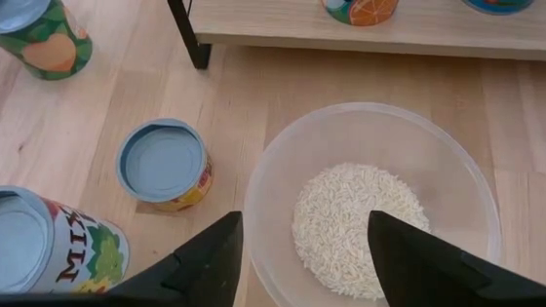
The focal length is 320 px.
Q1. how far is the hand from the green can @ (30, 25) at the finger tips
No need to be exact. Tell me briefly.
A1. The gap between the jaw tips and the green can @ (30, 25) is about 11 inches.

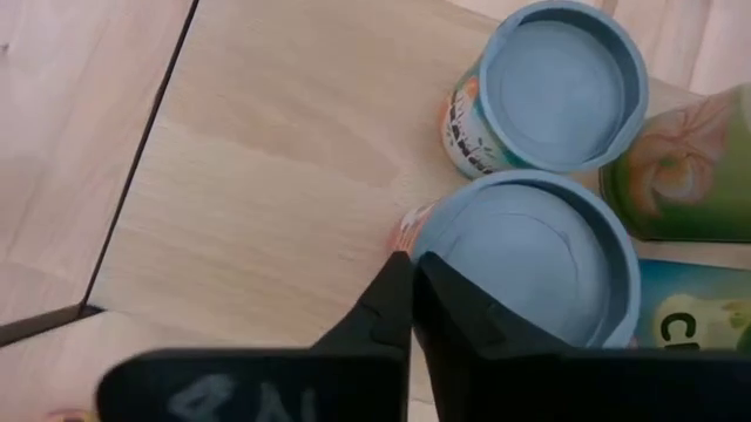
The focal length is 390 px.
Q2. how far is the hand from the green can @ (674, 185) at the finger tips
No need to be exact. Tell me briefly.
A2. The gap between the jaw tips and the green can @ (674, 185) is about 5 inches.

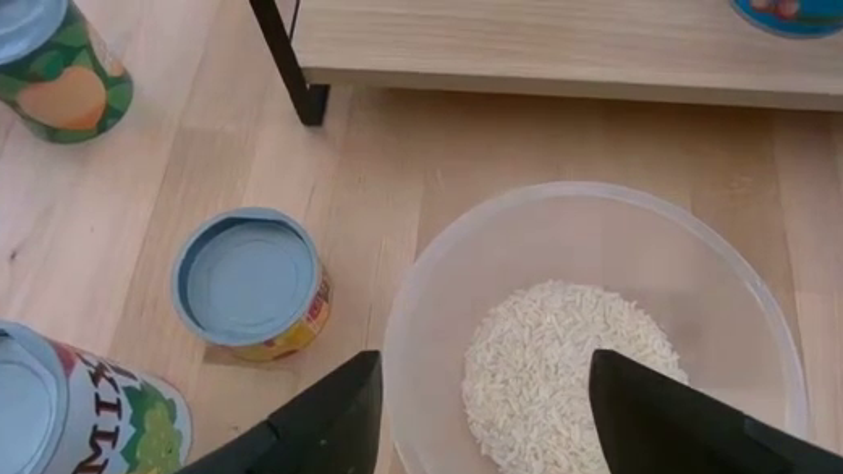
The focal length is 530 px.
Q3. how far is the hand from the green can @ (21, 46) at the finger tips
No need to be exact. Tell me briefly.
A3. The gap between the jaw tips and the green can @ (21, 46) is about 11 inches.

